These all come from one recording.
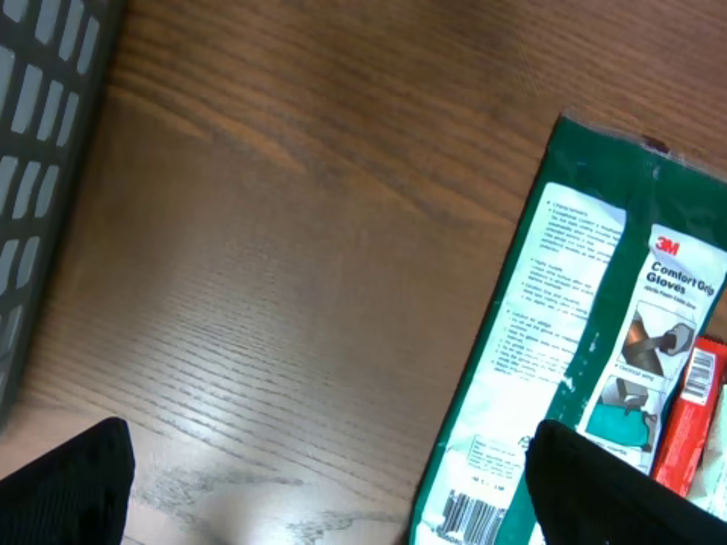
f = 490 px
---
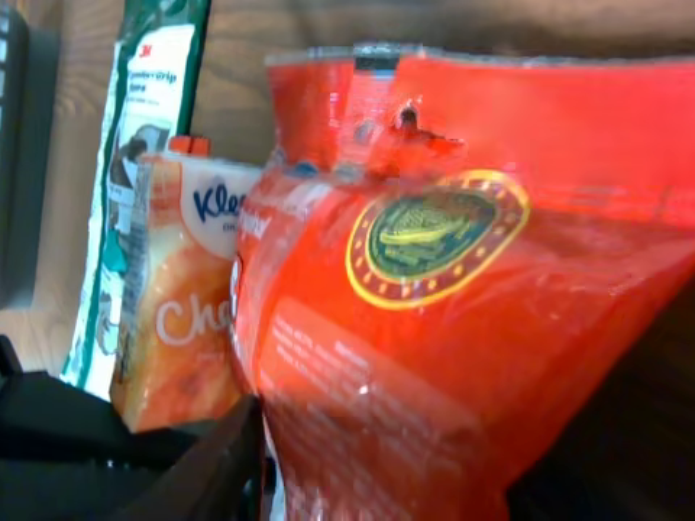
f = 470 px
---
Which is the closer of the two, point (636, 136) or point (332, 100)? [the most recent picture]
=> point (636, 136)
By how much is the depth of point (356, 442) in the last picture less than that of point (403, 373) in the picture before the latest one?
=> 231 mm
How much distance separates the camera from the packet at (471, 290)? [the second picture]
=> 72 mm
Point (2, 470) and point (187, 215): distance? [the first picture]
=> 196 mm
